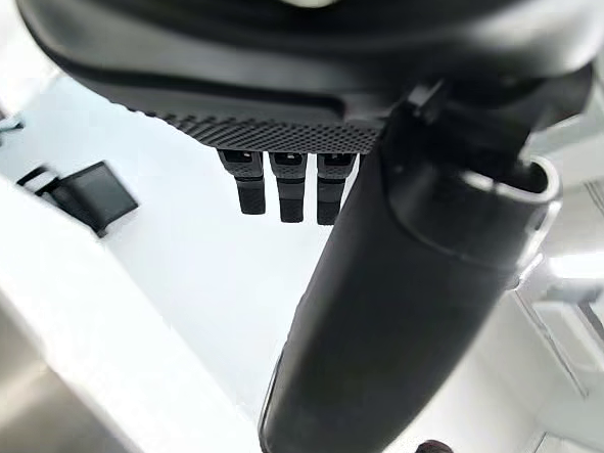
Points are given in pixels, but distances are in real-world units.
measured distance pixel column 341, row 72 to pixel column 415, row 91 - 0.012 meters
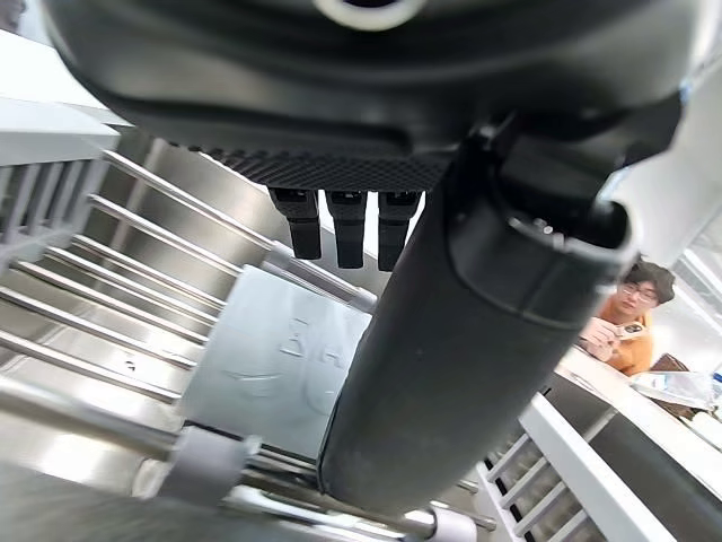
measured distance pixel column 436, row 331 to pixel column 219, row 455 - 0.096 meters
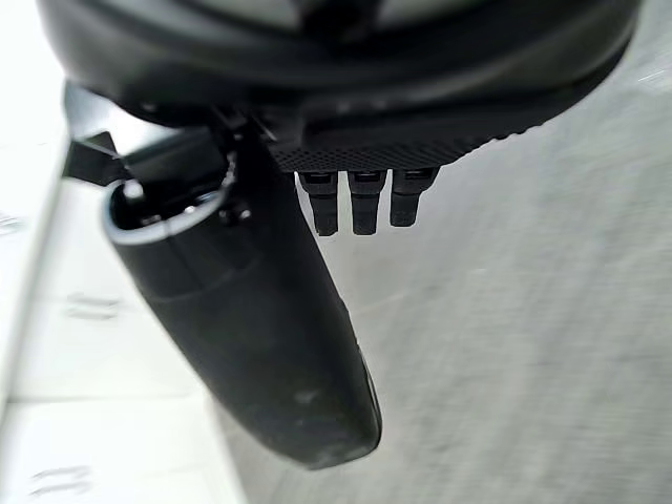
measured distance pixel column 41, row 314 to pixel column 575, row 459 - 1.464 meters
